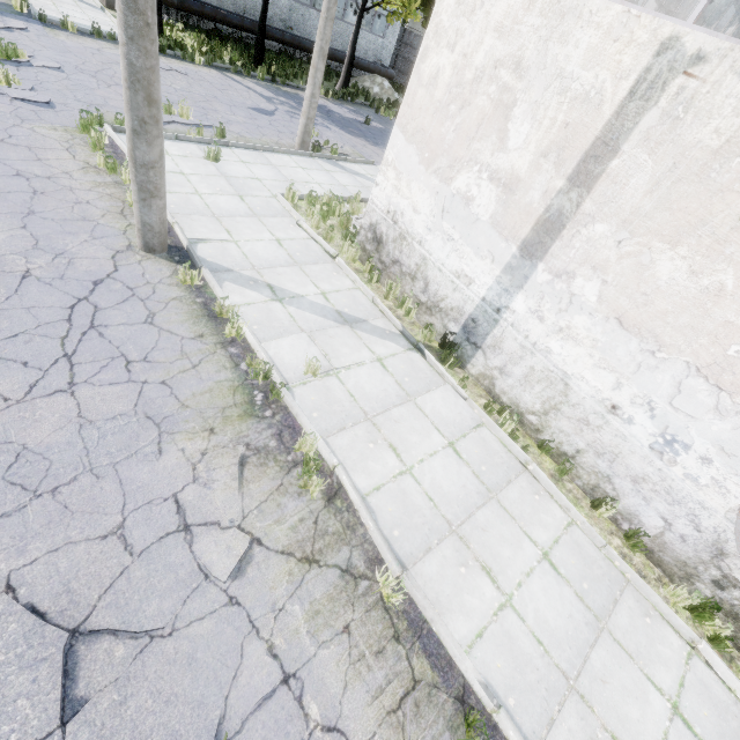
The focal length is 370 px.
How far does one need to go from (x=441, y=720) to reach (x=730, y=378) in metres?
5.09

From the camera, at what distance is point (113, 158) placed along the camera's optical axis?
796 cm

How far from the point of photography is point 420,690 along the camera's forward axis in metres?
3.58

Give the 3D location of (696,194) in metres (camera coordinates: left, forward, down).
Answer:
(-3.88, 4.39, -2.08)

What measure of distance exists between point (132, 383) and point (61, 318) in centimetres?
152

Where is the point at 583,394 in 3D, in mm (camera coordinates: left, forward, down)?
(-3426, 5941, 399)

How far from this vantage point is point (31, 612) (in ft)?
10.3

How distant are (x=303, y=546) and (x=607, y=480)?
194 inches

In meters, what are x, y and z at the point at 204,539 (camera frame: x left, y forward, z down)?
(1.77, 3.95, 1.81)

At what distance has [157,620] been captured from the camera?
3.35 metres

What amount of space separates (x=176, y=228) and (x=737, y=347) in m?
9.14

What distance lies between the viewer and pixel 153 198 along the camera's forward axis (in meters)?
6.12

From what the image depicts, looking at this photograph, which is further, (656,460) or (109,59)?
(109,59)

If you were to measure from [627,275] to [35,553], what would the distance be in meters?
7.48

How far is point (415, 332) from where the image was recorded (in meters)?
7.90

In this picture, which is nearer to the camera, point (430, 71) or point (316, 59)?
point (430, 71)

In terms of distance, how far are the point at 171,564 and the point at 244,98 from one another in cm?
1756

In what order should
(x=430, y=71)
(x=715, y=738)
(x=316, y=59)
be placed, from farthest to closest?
(x=316, y=59)
(x=430, y=71)
(x=715, y=738)

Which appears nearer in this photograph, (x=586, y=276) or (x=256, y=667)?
(x=256, y=667)

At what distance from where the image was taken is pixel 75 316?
530cm

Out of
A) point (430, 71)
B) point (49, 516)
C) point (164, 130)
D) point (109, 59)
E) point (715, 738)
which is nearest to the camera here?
point (49, 516)

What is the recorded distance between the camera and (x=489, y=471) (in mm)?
5957

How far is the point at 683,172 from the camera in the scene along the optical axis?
14.5 feet
